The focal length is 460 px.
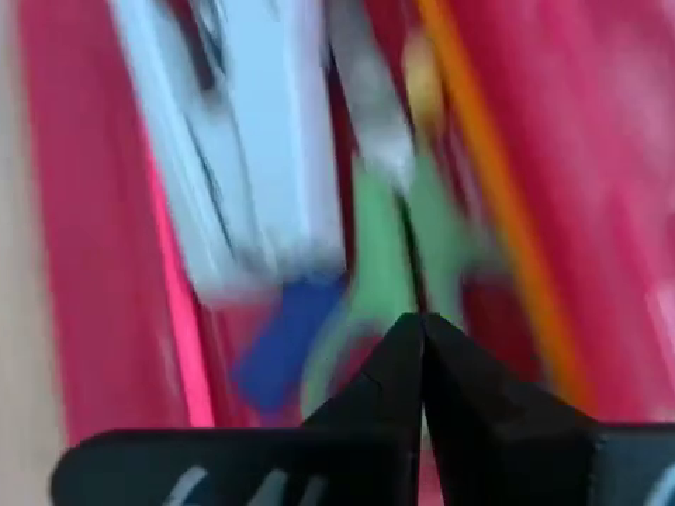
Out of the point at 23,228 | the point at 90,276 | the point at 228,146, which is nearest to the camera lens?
the point at 228,146

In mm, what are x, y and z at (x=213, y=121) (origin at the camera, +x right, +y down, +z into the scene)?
(-36, -39, 137)

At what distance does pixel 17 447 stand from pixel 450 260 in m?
0.183

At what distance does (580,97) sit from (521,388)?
9.5cm

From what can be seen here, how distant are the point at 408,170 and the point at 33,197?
0.162m

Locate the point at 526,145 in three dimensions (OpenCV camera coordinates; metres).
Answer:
(0.054, -0.031, 0.124)

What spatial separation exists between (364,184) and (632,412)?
0.092 m

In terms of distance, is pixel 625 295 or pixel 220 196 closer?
pixel 625 295

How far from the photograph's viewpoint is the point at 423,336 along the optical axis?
8.9 centimetres

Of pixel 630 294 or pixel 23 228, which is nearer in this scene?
pixel 630 294

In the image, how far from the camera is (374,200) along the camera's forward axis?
12.9 centimetres

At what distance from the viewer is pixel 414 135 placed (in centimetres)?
12.8

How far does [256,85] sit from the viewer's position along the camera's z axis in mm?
132

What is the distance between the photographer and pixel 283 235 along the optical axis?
0.418ft

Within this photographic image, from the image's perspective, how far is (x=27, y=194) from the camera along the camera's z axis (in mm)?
200

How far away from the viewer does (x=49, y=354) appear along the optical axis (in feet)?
0.611

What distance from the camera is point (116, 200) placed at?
0.179m
